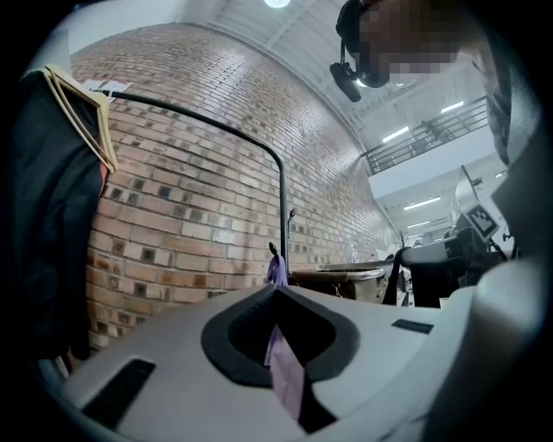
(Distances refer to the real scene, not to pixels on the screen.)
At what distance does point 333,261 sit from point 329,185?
0.751m

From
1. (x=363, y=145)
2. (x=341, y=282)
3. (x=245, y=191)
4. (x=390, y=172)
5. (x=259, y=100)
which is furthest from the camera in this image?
(x=363, y=145)

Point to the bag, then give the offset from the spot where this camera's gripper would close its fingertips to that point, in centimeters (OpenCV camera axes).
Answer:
(275,269), offset (-1.5, 9.4, 25.9)

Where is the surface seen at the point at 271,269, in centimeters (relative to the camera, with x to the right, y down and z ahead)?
(-1.8, 15.0, 37.5)

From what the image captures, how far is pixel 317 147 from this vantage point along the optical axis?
137.1cm

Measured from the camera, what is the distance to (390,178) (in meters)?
2.801

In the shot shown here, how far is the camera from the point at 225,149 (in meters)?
0.617

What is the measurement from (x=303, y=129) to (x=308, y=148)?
33.8 centimetres

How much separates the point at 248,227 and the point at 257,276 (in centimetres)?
23.0

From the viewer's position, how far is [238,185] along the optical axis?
617mm

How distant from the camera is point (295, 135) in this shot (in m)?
1.111

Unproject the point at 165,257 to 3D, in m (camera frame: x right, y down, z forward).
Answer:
(-0.389, 0.133, 0.363)

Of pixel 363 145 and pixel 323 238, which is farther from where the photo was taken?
pixel 363 145

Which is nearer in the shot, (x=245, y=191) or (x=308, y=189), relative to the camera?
(x=245, y=191)

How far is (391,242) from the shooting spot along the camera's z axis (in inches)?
140.46

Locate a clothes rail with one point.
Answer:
(219, 125)

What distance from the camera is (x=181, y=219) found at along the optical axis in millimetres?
427

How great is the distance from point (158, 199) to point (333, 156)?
193.5cm

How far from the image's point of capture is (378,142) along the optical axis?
13.851ft
